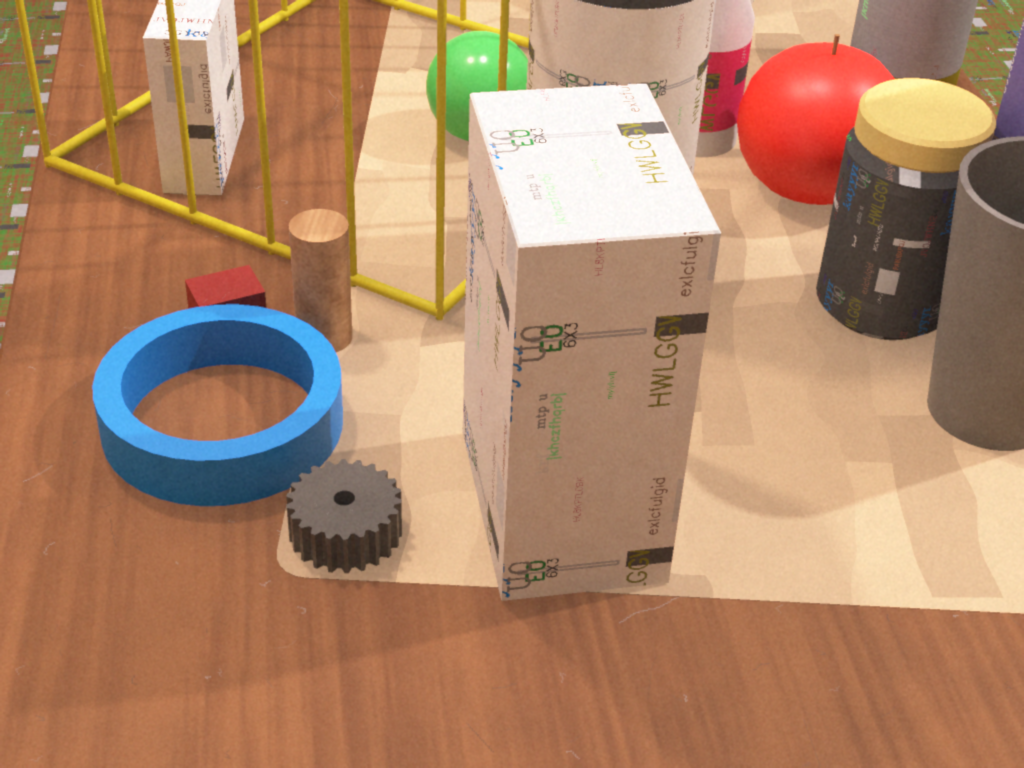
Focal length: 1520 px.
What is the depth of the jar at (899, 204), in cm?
65.1
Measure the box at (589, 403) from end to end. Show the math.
Real size ≈ 18.1 cm
Opposite edges: (585, 591), (596, 86)
Size in the image = √((596 - 585)² + (591 - 86)²) = 505 px
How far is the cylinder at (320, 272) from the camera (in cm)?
64.4
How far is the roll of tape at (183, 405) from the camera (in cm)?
58.8
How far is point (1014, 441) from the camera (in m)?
0.624
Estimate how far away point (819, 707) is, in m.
0.522
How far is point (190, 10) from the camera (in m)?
0.720
